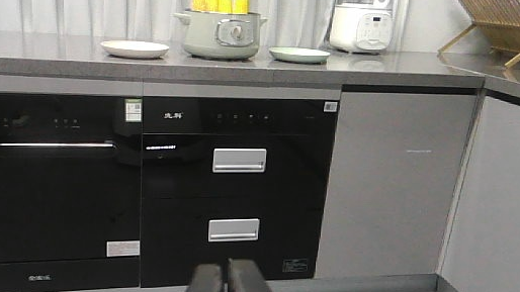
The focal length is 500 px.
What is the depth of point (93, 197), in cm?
145.0
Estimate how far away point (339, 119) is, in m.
1.519
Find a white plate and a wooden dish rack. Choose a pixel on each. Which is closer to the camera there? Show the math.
White plate: at (143, 50), depth ≈ 138.3 cm
Wooden dish rack: at (507, 13), depth ≈ 184.5 cm
Comparison: 138.3 < 184.5
Answer: white plate
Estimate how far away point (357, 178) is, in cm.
160.7
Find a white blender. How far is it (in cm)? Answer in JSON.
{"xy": [362, 13], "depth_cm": 184.2}
